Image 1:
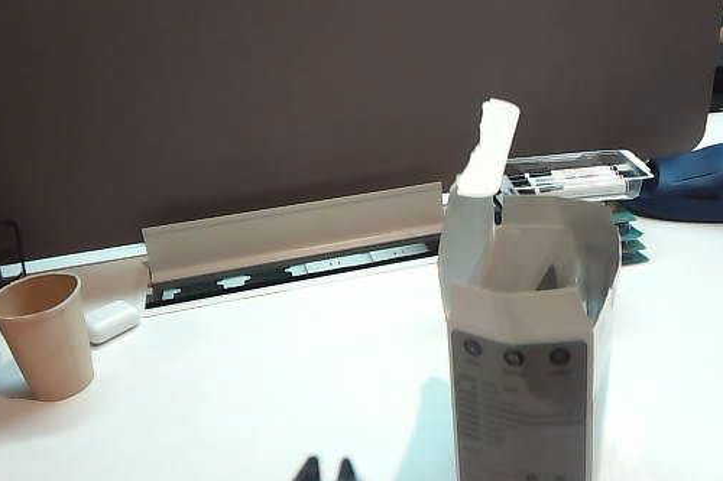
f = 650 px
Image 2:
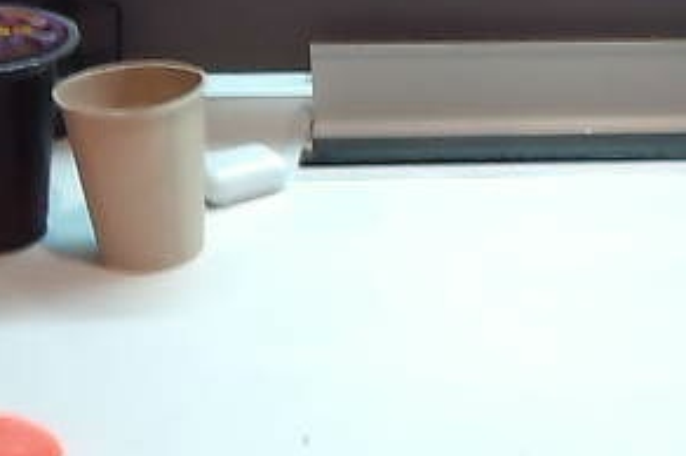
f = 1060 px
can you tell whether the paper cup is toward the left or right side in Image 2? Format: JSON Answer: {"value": "left"}
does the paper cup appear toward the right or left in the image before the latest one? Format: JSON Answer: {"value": "left"}
